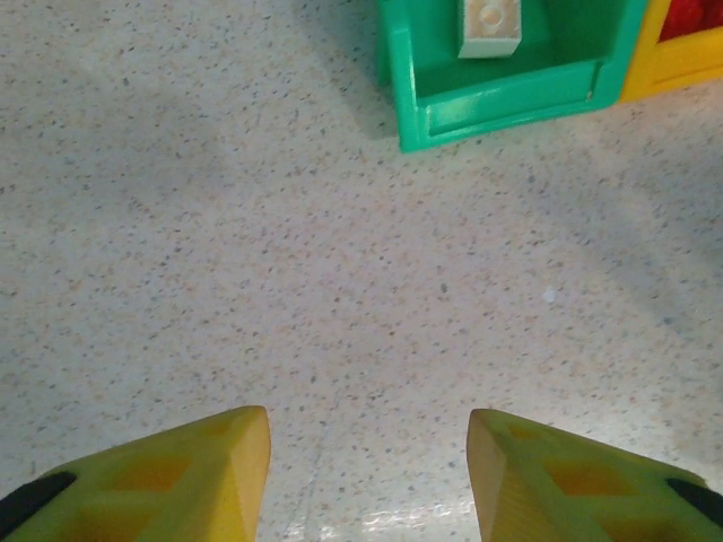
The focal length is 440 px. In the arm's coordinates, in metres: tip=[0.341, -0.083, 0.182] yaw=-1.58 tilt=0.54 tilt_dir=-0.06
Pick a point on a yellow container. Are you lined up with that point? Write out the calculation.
Yellow container: pixel (684, 61)
Spot straight below the gripper: (361, 346)
Offset right in the picture ≈ 0.167 m
Offset up in the picture ≈ 0.151 m
Picture right, in the arm's axes = (cos(yaw), sin(yaw)) = (cos(-1.58), sin(-1.58)) = (-0.009, -1.000)
Picture up, in the arm's axes = (-sin(yaw), cos(yaw)) = (1.000, -0.009)
Move = offset right × picture right + offset up × picture up = 0.167 × (-0.009, -1.000) + 0.151 × (1.000, -0.009) = (0.149, -0.168) m
Target = tip + move = (0.341, -0.083) + (0.149, -0.168) = (0.490, -0.251) m
Length of the move = √(0.149² + (-0.168)²) = 0.225 m
Lined up (within 0.02 m)? 0.225 ≥ 0.02, so no
